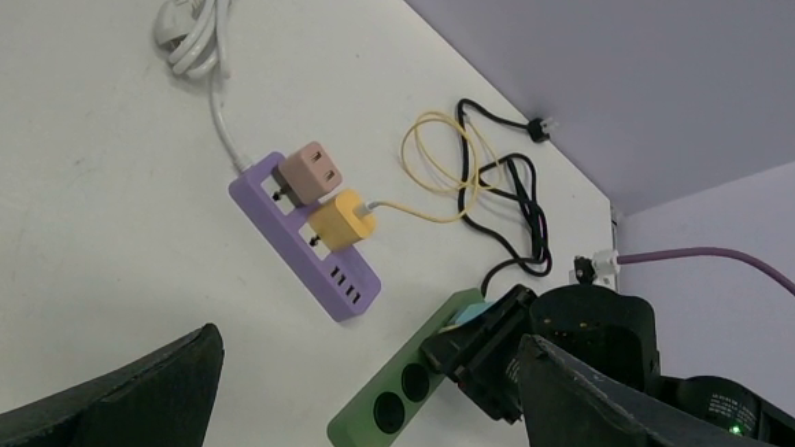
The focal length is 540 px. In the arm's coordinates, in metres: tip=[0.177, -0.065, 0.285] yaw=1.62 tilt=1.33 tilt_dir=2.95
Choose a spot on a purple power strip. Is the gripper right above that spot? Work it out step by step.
Purple power strip: pixel (341, 280)
Where the gripper would land: (75, 412)
Gap right in the image ~ 0.186 m
Gap up in the image ~ 0.131 m
Image right, in the arm's axes = (cos(yaw), sin(yaw)) = (cos(1.62), sin(1.62)) = (-0.049, 0.999)
Image up, in the arm's axes = (-sin(yaw), cos(yaw)) = (-0.999, -0.049)
Move = gap right * image right + gap up * image up = 0.186 * (-0.049, 0.999) + 0.131 * (-0.999, -0.049) = (-0.140, 0.179) m
New position = tip + move = (0.177, -0.065) + (-0.140, 0.179) = (0.037, 0.114) m
Distance to move = sqrt((-0.140)**2 + 0.179**2) = 0.227 m
Lined up (within 0.02 m)? 0.227 >= 0.02, so no
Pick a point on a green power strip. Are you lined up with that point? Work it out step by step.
Green power strip: pixel (374, 417)
Where the gripper would land: (75, 412)
Gap right in the image ~ 0.228 m
Gap up in the image ~ 0.014 m
Image right, in the arm's axes = (cos(yaw), sin(yaw)) = (cos(1.62), sin(1.62)) = (-0.049, 0.999)
Image up, in the arm's axes = (-sin(yaw), cos(yaw)) = (-0.999, -0.049)
Move = gap right * image right + gap up * image up = 0.228 * (-0.049, 0.999) + 0.014 * (-0.999, -0.049) = (-0.025, 0.227) m
New position = tip + move = (0.177, -0.065) + (-0.025, 0.227) = (0.152, 0.162) m
Distance to move = sqrt((-0.025)**2 + 0.227**2) = 0.228 m
Lined up (within 0.02 m)? 0.228 >= 0.02, so no
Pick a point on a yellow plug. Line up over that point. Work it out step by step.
Yellow plug: pixel (341, 221)
Where the gripper would land: (75, 412)
Gap right in the image ~ 0.152 m
Gap up in the image ~ 0.165 m
Image right, in the arm's axes = (cos(yaw), sin(yaw)) = (cos(1.62), sin(1.62)) = (-0.049, 0.999)
Image up, in the arm's axes = (-sin(yaw), cos(yaw)) = (-0.999, -0.049)
Move = gap right * image right + gap up * image up = 0.152 * (-0.049, 0.999) + 0.165 * (-0.999, -0.049) = (-0.172, 0.144) m
New position = tip + move = (0.177, -0.065) + (-0.172, 0.144) = (0.005, 0.079) m
Distance to move = sqrt((-0.172)**2 + 0.144**2) = 0.224 m
Lined up before moving (within 0.02 m)? 0.224 >= 0.02, so no
